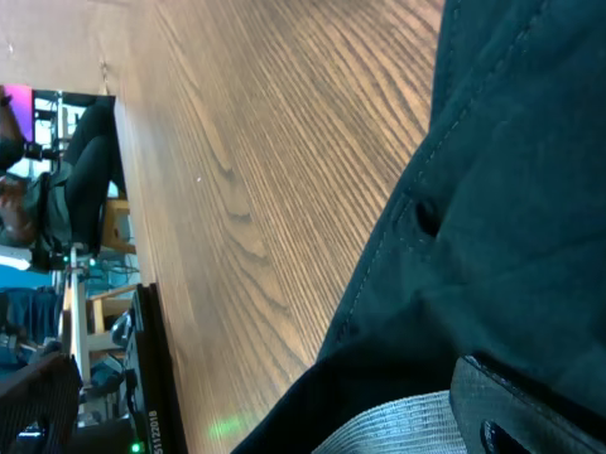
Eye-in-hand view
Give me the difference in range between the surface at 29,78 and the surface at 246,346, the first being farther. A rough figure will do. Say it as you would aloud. Forty-one centimetres
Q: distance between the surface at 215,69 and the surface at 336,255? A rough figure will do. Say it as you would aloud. Eighteen centimetres
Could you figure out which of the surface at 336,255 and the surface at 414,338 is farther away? The surface at 336,255
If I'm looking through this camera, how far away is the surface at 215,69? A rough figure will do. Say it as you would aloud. Twenty-eight centimetres
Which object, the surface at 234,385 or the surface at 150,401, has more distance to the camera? The surface at 150,401
